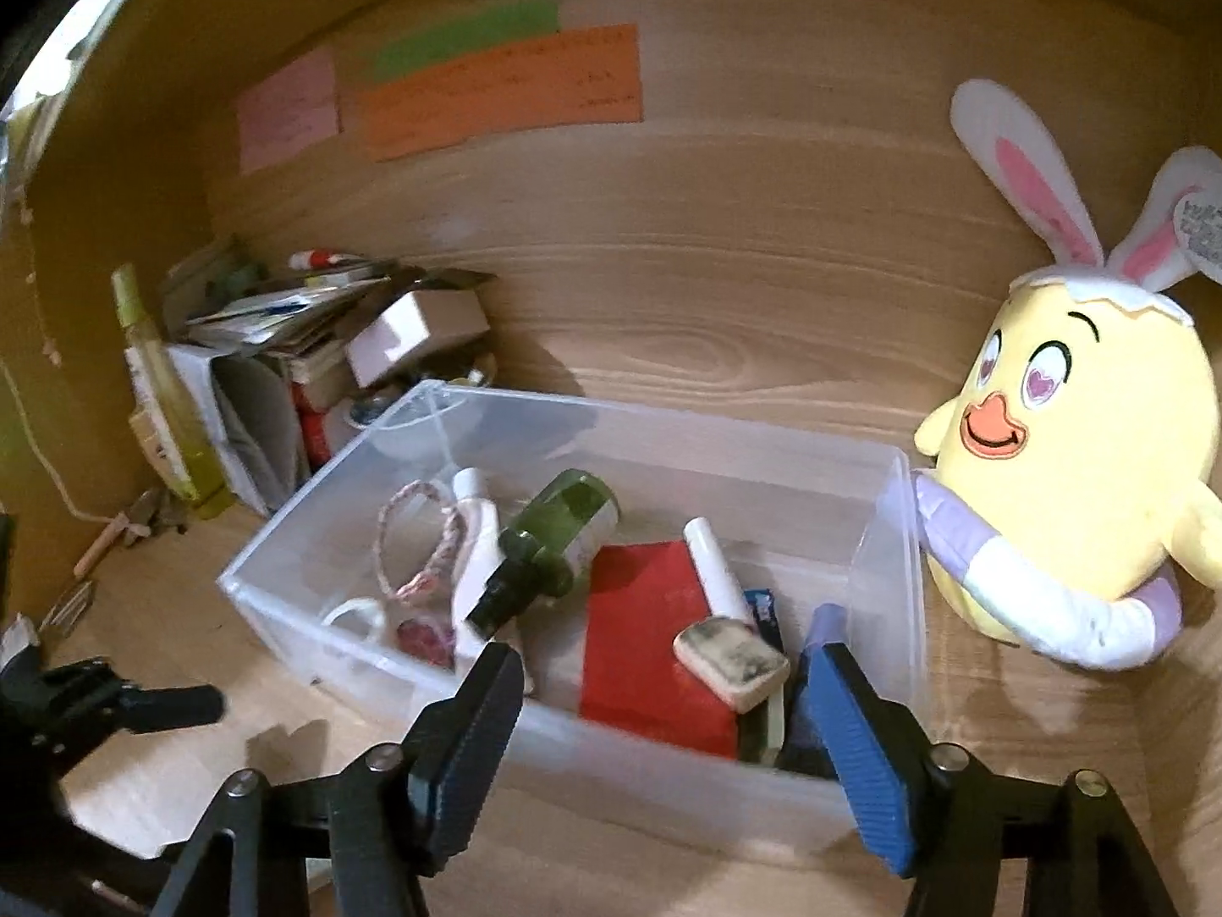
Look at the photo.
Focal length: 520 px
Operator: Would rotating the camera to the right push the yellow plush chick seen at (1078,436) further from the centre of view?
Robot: No.
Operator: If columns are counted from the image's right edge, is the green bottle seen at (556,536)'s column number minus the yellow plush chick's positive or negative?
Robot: Positive.
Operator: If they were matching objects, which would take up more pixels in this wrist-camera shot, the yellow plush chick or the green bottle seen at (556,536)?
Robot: The yellow plush chick.
